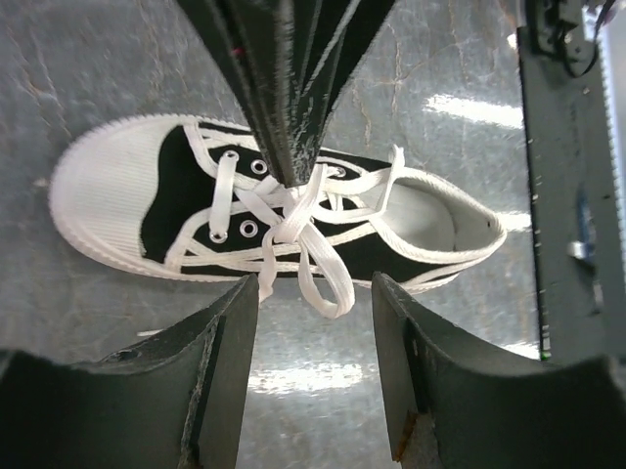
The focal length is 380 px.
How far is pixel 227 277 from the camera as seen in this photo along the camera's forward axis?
20.6 cm

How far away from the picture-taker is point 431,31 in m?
0.33

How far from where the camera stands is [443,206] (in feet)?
0.84

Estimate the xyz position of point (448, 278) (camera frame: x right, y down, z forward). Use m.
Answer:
(0.083, 0.028, 0.244)

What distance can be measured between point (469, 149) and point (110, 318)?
0.30 meters

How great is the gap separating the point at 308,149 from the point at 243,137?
3.14 inches

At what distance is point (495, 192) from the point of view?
333mm

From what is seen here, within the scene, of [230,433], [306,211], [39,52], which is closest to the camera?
[230,433]

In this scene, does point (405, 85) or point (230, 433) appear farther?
point (405, 85)

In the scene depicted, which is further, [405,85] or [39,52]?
[405,85]

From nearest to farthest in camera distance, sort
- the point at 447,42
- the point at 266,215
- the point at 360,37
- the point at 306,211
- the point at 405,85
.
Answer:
the point at 360,37, the point at 306,211, the point at 266,215, the point at 405,85, the point at 447,42

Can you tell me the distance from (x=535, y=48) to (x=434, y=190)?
0.817 feet

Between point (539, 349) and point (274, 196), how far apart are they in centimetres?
27.9

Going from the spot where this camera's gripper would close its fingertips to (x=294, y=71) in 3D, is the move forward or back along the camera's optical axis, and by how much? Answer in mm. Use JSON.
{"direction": "back", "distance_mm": 36}

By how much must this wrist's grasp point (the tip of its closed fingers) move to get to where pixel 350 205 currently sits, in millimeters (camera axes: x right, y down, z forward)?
(18, -34, 42)

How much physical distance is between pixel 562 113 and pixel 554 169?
62mm

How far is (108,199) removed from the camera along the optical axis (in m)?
0.19

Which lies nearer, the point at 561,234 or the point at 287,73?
the point at 287,73

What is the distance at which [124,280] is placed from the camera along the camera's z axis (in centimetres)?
22.1

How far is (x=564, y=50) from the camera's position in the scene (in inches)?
14.59

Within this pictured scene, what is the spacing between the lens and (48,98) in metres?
0.22

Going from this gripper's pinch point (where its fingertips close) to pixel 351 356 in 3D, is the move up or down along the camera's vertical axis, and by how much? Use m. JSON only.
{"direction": "down", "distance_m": 0.065}

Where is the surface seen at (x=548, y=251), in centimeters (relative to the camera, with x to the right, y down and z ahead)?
(20.9, 1.4, 34.7)

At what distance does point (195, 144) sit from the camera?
202 millimetres

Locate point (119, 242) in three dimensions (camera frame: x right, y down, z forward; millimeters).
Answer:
(-98, 3, 188)

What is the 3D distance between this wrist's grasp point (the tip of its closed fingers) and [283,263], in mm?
51

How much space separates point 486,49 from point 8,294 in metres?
0.41
